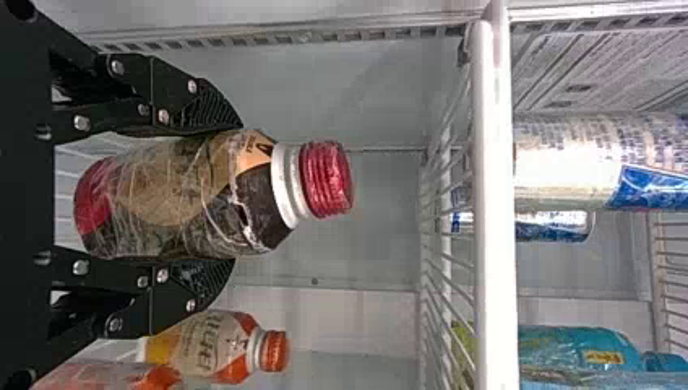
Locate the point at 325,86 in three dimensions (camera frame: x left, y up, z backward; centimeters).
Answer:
(1.9, 8.4, -27.9)

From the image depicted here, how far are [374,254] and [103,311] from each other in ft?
1.331

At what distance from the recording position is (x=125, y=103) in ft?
0.371

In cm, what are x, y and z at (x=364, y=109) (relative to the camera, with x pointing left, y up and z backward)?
(-1.4, 7.8, -32.9)

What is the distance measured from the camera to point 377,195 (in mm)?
495

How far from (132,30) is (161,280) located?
0.551 ft

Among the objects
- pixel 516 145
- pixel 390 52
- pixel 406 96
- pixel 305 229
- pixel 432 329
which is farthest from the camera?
pixel 305 229

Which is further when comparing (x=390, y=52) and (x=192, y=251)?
(x=390, y=52)

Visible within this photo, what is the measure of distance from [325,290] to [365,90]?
0.972 ft

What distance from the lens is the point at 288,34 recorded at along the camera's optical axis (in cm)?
20.6

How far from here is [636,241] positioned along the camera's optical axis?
45.3 cm

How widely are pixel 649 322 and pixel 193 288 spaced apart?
0.526 meters

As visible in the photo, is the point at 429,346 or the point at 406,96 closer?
the point at 406,96

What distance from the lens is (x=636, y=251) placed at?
453 mm

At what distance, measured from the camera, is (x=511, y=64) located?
0.779 ft

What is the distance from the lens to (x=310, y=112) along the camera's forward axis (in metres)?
0.340

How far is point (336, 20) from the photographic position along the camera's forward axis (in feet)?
0.636

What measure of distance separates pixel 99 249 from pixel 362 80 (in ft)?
0.644

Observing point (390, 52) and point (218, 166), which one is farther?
point (390, 52)

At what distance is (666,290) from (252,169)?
0.513 m

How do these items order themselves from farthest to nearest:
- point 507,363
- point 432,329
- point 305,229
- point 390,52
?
point 305,229, point 432,329, point 390,52, point 507,363

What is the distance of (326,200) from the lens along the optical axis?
0.448 ft

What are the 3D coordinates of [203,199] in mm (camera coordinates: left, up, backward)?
(56, -2, -135)
